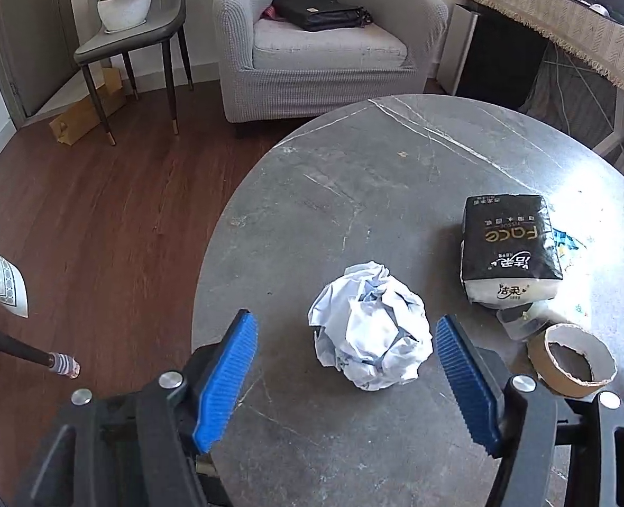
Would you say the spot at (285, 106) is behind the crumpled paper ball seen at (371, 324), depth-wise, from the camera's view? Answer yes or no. Yes
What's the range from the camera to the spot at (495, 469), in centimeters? It's 11.2 cm away.
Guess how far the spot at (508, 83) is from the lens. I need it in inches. Around 48.3 in.
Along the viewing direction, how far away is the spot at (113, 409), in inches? The depth is 2.7 in.
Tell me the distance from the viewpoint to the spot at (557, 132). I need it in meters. Estimated at 0.294 m.
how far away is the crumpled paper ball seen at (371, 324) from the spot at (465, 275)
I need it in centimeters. I'd say 6.6 cm.
